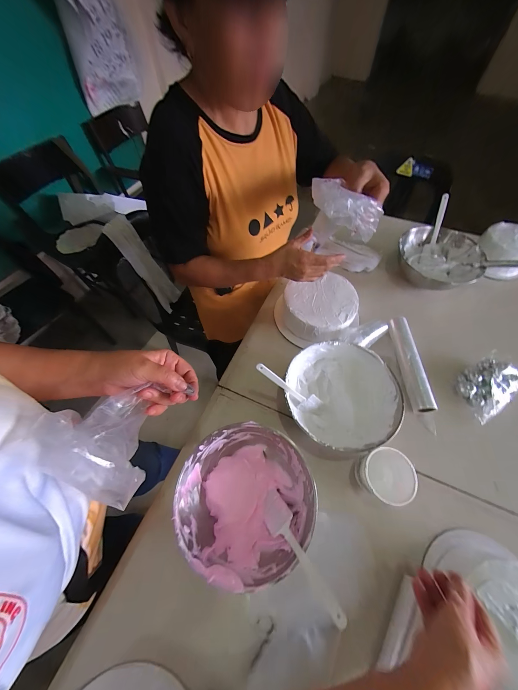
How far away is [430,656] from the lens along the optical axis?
0.249 meters

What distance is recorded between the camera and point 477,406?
22.13 inches

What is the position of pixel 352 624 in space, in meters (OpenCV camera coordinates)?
(0.153, 0.459, 0.397)

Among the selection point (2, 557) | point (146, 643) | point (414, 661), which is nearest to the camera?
point (2, 557)

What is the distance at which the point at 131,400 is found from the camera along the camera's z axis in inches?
11.69

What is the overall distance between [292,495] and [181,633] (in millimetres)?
281

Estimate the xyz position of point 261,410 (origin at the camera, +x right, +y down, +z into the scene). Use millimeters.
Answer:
(7, 159, 590)

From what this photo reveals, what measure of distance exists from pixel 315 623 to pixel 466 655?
252 millimetres

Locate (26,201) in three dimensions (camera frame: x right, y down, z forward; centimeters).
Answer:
(-132.5, -82.1, 137.5)

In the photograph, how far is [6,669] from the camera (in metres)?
0.148

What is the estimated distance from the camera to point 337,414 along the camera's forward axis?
0.543 m

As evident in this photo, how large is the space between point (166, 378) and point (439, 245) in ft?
2.958

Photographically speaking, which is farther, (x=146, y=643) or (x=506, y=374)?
(x=506, y=374)

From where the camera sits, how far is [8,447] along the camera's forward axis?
197mm

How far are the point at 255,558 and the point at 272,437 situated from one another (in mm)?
200

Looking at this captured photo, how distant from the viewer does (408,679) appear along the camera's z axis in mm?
239

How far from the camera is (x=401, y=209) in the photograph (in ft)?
3.934

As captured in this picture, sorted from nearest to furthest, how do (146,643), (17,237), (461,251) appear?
(146,643), (461,251), (17,237)

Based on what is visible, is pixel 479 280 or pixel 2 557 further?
pixel 479 280

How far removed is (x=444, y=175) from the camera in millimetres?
1016

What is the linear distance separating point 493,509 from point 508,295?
63.4 centimetres

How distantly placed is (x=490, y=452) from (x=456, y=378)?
0.551 ft
